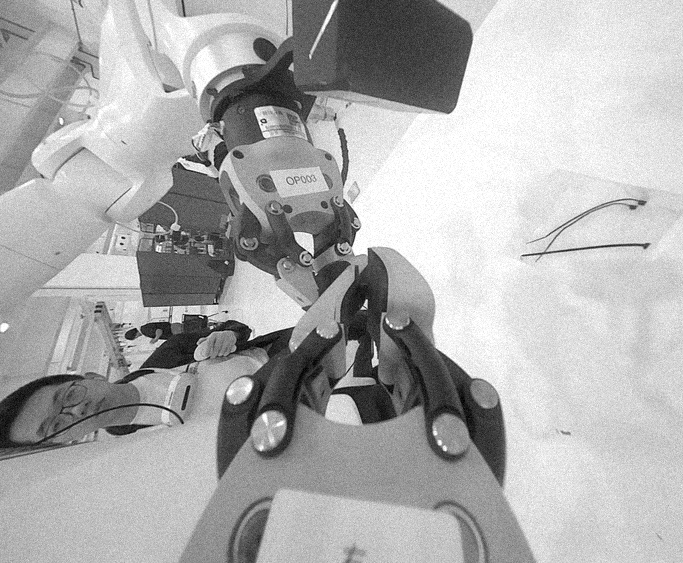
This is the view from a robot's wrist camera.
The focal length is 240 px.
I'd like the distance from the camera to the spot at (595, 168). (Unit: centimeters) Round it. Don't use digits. Twenty-three centimetres.
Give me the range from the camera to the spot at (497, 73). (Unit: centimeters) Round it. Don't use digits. Thirty-one centimetres.
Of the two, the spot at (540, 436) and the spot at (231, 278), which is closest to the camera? The spot at (540, 436).
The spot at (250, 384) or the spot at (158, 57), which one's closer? The spot at (250, 384).
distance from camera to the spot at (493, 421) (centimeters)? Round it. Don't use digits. Six centimetres.
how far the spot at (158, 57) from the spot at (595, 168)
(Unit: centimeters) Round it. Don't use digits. Thirty-nine centimetres.
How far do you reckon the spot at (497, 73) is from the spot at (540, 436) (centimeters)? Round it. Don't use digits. Forty-three centimetres.
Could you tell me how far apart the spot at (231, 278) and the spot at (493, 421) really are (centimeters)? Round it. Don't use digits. Five hundred forty-four centimetres.
